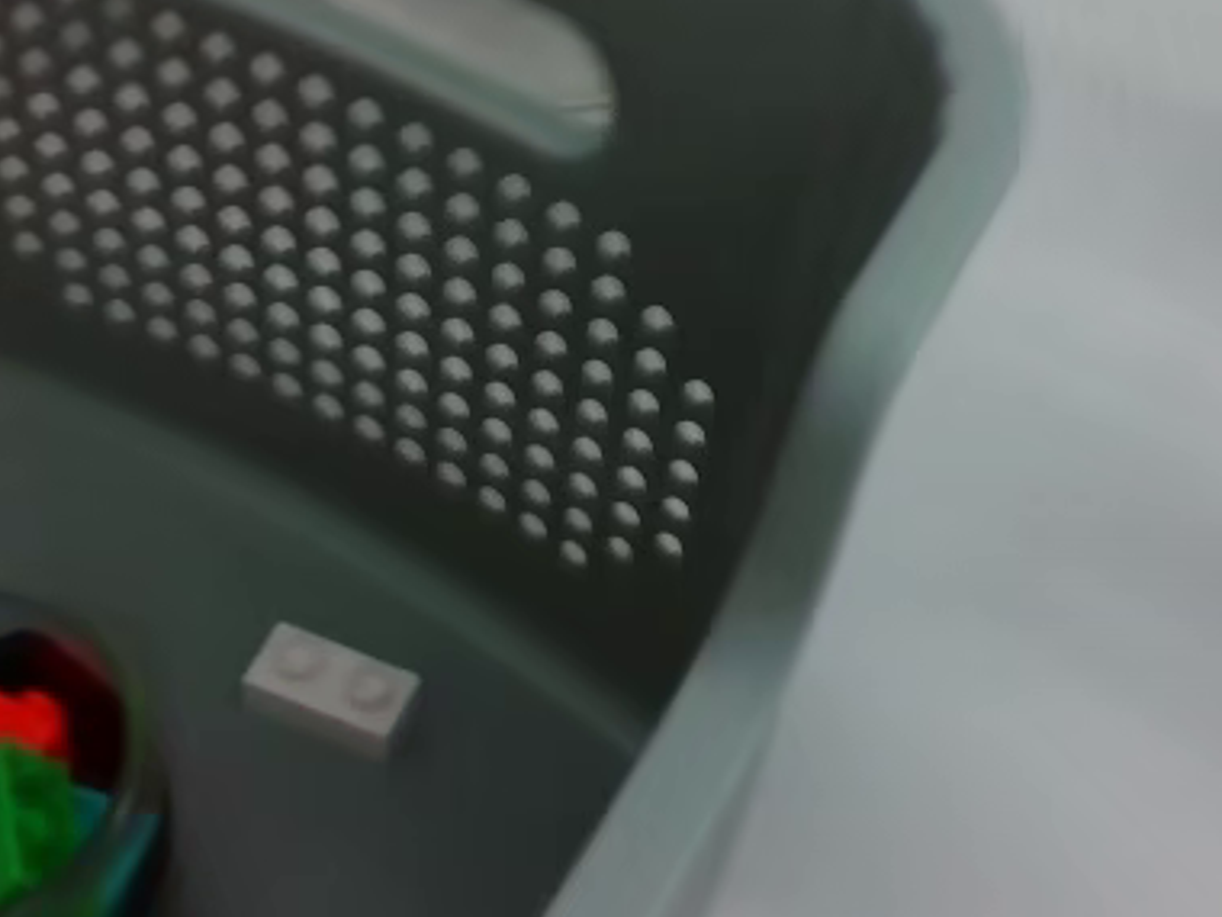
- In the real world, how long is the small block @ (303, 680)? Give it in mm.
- 32 mm
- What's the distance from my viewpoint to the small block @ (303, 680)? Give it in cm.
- 38.2 cm
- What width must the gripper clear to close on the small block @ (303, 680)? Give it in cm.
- 1.8 cm
